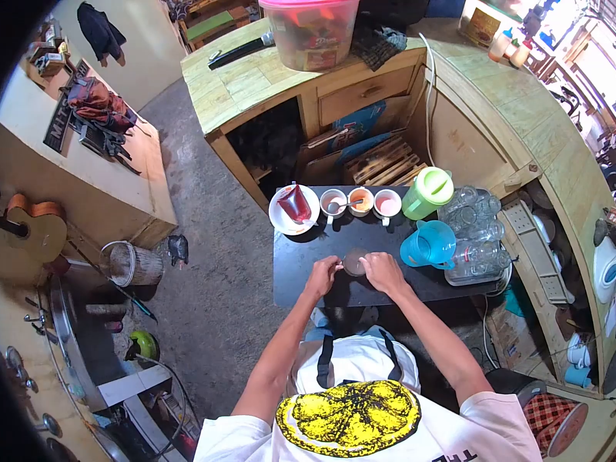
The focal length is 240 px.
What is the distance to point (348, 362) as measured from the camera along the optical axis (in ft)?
1.374

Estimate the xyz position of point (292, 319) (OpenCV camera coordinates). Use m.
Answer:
(-0.038, 0.193, 0.497)

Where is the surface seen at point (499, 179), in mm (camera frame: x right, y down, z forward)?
(674, -192, 628)

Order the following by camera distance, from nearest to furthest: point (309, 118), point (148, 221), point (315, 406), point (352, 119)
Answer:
point (315, 406) < point (309, 118) < point (352, 119) < point (148, 221)

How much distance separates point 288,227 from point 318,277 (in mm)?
212

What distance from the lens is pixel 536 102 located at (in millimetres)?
461

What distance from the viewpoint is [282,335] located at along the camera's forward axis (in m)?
0.430

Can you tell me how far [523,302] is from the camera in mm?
1042

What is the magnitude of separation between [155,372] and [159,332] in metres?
0.306

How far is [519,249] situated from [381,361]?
2.611 ft

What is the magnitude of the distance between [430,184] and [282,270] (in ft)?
1.661

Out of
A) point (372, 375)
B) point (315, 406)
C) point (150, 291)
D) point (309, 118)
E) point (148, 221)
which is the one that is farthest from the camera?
point (150, 291)

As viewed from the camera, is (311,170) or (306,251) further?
(311,170)

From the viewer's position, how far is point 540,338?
949 mm

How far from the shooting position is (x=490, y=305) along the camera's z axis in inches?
41.82

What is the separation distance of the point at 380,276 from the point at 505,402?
38.2 cm

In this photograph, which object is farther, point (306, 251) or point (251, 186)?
point (251, 186)

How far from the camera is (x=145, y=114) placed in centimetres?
213.7

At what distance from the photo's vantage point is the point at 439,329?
15.41 inches

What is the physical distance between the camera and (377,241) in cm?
74.6

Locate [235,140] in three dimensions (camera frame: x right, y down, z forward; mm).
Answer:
(-242, -289, 702)

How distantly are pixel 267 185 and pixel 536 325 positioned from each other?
6.470 ft

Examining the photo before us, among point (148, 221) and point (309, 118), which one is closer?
point (309, 118)
